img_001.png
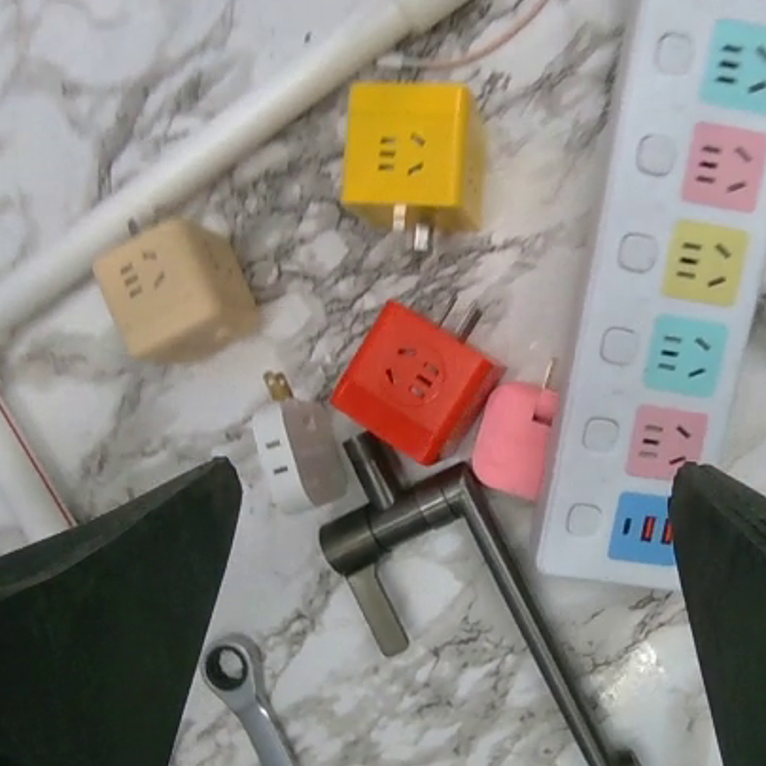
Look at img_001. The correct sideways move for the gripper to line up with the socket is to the right.
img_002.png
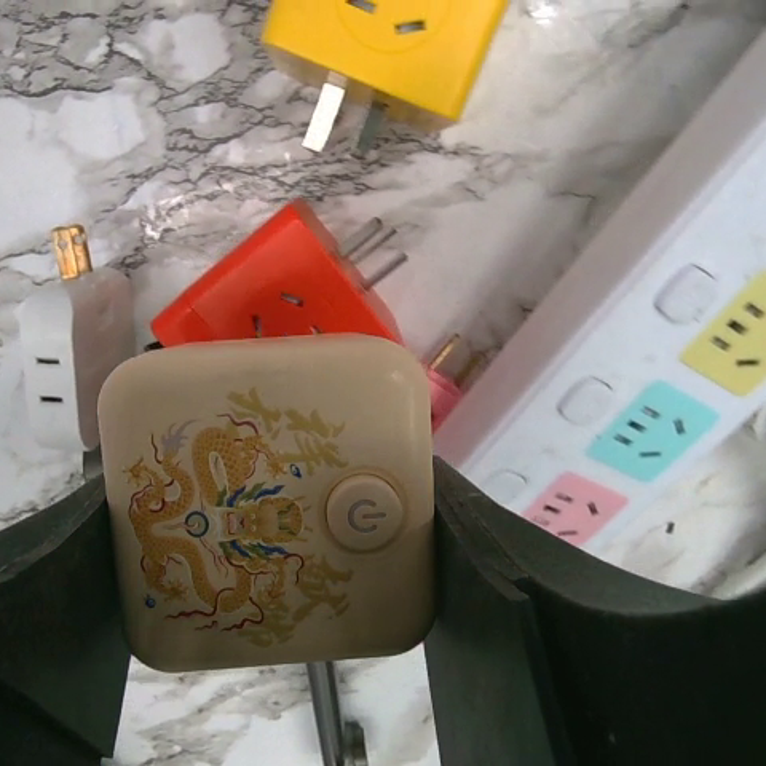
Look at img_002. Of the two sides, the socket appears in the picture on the right.
